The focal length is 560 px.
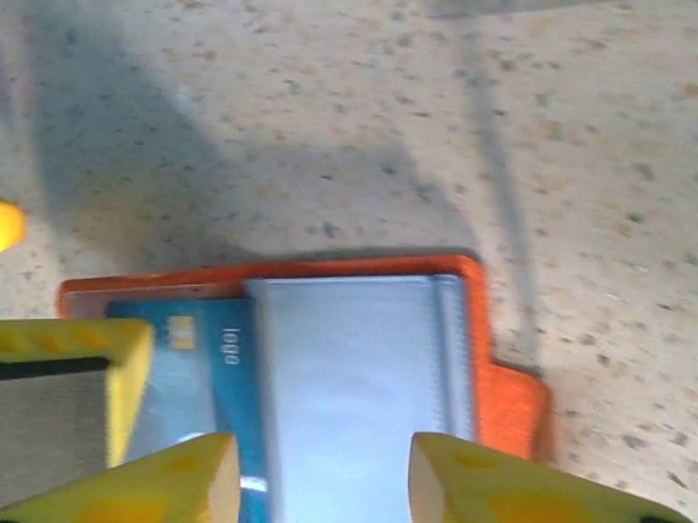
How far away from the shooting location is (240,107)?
18.1 centimetres

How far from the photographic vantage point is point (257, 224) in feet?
0.603

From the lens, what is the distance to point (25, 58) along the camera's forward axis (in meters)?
0.227

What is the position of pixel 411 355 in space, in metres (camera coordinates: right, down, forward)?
(0.017, 0.025, 0.154)

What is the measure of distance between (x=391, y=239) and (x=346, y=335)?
0.030m

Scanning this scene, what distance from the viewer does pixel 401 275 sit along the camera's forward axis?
0.156 meters

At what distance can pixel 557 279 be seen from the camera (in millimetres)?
145

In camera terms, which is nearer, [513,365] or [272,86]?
[513,365]

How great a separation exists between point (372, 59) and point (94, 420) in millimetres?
121

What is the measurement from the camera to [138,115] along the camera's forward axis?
0.663 ft

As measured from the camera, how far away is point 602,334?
14.2cm

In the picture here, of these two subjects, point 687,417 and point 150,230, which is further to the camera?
point 150,230

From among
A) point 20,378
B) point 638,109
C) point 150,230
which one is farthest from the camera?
point 150,230

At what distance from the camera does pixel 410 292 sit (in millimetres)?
154

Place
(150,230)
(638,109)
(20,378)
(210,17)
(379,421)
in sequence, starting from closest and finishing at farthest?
1. (20,378)
2. (638,109)
3. (379,421)
4. (210,17)
5. (150,230)

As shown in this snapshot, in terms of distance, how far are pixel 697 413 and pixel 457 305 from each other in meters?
0.059

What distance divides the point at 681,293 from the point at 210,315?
129 mm

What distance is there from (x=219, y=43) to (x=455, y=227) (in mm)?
99

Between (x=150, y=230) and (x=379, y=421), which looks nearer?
(x=379, y=421)

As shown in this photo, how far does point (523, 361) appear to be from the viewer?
0.151m

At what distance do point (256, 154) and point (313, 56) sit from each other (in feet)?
0.117

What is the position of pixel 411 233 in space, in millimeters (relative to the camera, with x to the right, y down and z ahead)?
(17, -8, 161)

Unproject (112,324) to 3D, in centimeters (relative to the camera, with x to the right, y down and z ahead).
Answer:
(-6.7, 1.8, 15.6)
